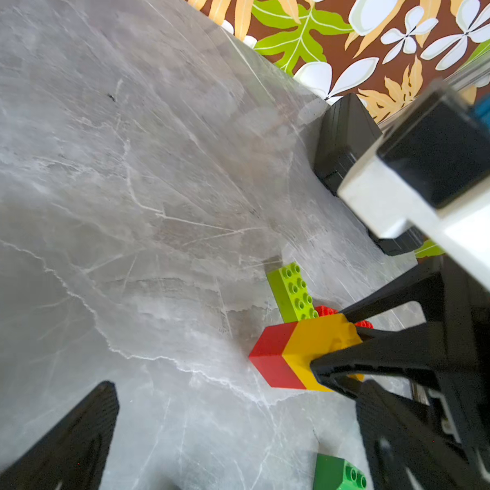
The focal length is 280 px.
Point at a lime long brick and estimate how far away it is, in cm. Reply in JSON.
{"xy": [289, 286], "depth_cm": 27.9}
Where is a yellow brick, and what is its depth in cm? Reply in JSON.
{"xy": [321, 335], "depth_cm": 17.9}
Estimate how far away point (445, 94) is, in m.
0.083
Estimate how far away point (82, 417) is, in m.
0.076
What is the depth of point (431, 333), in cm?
11.8
